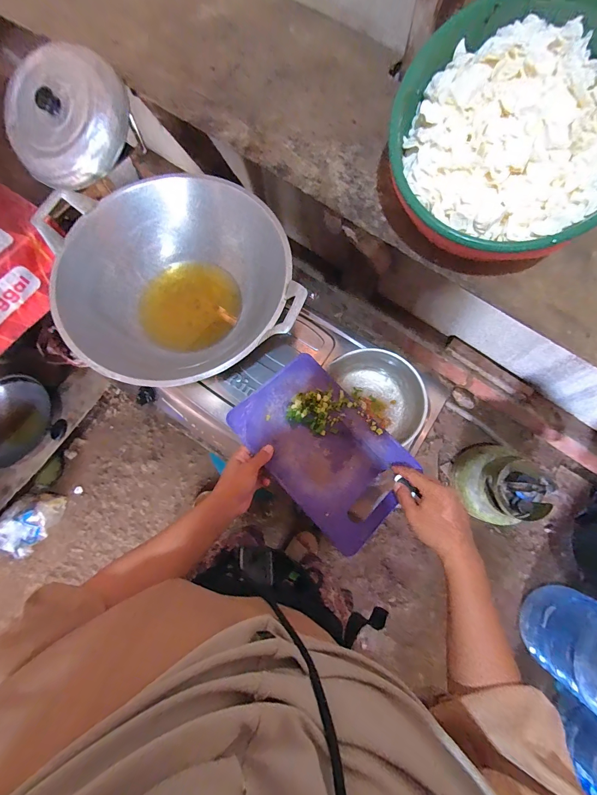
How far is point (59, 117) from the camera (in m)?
0.596
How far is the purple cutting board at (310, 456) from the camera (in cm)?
52.5
